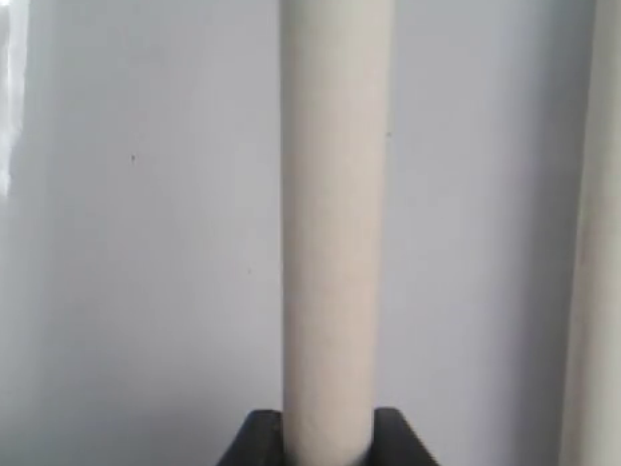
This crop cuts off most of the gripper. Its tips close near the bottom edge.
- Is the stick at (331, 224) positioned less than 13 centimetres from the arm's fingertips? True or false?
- true
